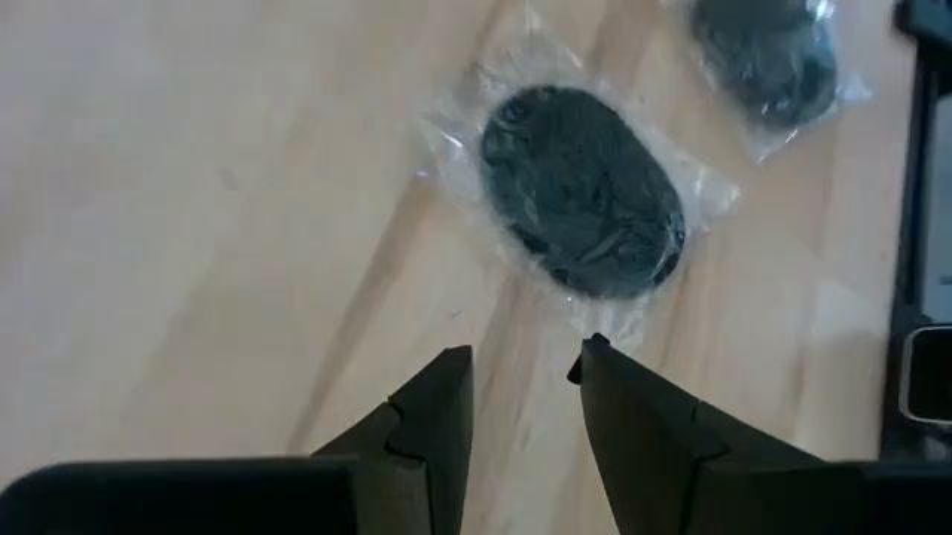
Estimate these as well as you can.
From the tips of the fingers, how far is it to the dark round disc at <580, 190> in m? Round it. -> 0.11 metres
